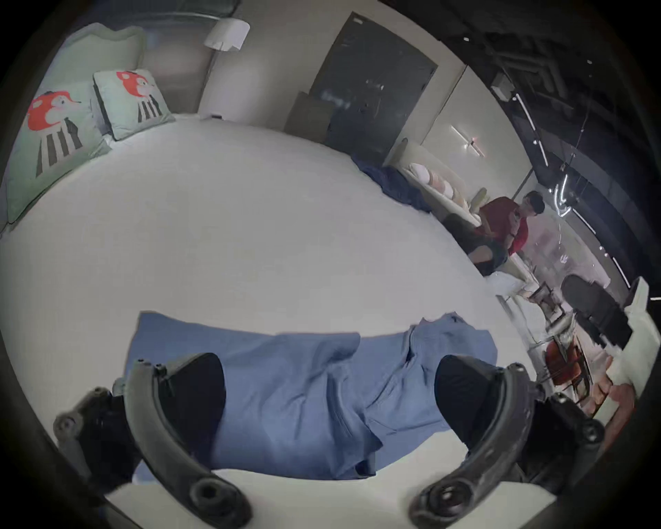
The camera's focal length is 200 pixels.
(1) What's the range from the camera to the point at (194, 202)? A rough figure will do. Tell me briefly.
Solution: Looks like 27 cm.
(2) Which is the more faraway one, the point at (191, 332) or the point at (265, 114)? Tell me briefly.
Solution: The farther one is the point at (265, 114).
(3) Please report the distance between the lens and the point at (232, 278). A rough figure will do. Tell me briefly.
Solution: Roughly 21 cm.
